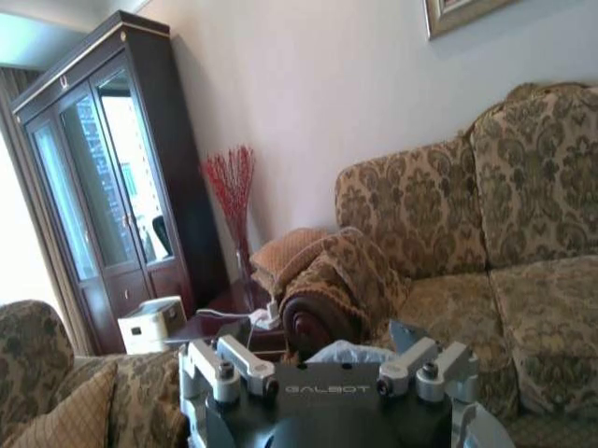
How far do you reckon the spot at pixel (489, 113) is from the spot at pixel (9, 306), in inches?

About 86.8 in, straight-line.

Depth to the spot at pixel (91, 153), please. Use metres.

Somewhere near 2.491 m.

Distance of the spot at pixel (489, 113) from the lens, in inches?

About 59.9 in from the camera.

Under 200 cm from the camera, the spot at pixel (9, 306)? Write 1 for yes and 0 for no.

1

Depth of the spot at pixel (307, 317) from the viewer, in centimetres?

126.3 cm, roughly.

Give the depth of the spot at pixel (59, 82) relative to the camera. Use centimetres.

About 233.9 cm from the camera.

